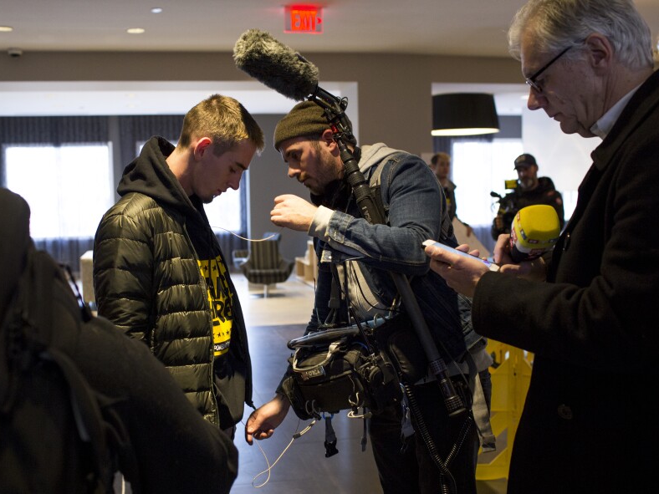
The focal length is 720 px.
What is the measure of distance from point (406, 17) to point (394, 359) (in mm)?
5780

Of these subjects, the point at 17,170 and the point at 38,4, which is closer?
the point at 38,4

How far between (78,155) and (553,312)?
51.7 feet

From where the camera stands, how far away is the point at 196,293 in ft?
5.42

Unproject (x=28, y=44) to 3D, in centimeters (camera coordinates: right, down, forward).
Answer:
(-321, -216, 761)

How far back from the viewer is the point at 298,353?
73.0 inches

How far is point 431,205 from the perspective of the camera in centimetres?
180

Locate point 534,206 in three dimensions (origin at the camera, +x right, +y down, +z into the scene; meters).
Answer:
(0.38, -0.07, 1.34)

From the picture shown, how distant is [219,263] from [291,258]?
1419 centimetres

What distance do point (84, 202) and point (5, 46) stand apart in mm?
8281

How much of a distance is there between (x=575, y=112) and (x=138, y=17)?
6.15 meters

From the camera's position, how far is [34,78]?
802 cm

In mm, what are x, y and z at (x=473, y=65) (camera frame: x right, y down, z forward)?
(1828, -2299, 9078)

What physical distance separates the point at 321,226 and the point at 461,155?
50.8 ft

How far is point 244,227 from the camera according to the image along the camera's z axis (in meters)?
16.3

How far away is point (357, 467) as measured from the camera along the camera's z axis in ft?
11.8

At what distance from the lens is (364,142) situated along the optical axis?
8574 millimetres

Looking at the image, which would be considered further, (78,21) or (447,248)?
(78,21)

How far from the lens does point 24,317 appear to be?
0.67 meters

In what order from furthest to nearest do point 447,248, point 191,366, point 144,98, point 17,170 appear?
point 17,170
point 144,98
point 191,366
point 447,248

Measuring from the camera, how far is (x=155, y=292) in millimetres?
1620

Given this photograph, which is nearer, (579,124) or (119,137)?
(579,124)

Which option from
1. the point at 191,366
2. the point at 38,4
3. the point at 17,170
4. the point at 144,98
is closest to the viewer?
the point at 191,366
